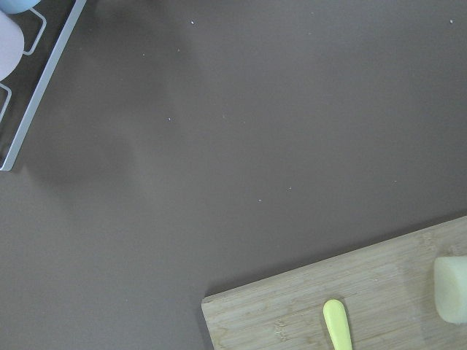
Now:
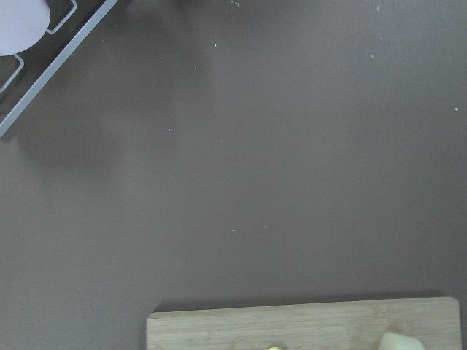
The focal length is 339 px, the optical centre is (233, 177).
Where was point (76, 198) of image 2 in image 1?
[100, 209]
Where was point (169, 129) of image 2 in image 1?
[170, 117]
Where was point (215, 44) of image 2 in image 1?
[192, 22]
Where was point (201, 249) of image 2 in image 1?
[234, 226]
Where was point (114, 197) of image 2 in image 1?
[136, 198]
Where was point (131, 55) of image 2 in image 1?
[113, 54]
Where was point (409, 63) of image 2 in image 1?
out of view
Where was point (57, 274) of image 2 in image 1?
[102, 286]
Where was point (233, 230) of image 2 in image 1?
[260, 198]
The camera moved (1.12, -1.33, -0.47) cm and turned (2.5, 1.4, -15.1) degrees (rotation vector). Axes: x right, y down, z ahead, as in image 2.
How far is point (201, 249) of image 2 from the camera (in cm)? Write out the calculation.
In image 1: (234, 226)
Lens distortion: small
With the camera's turn undone = (234, 226) rotated by (-2.5, -1.4, 15.1) degrees = (211, 239)
Disparity in x = 211 - 201 = 10 px
Pixels from centre = 211 - 233 = -22 px
Depth = (focal length × move right - pixels from centre × move ahead) / disparity = (339 × 1.12 - (-22) × (-0.47)) / 10 = (379.68 - 10.34) / 10 = 369.34 / 10 = 36.9 cm
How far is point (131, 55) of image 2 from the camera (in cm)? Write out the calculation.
In image 1: (113, 54)
Lens distortion: small
With the camera's turn undone = (113, 54) rotated by (-2.5, -1.4, 15.1) degrees = (140, 42)
Disparity in y = 42 - 55 = -13 px
Pixels from centre = 42 - 177 = -135 px
Depth = (focal length × move down - pixels from centre × move ahead) / disparity = (339 × (-1.33) - (-135) × (-0.47)) / (-13) = (-450.87 - 63.45) / (-13) = -514.32 / (-13) = 39.6 cm
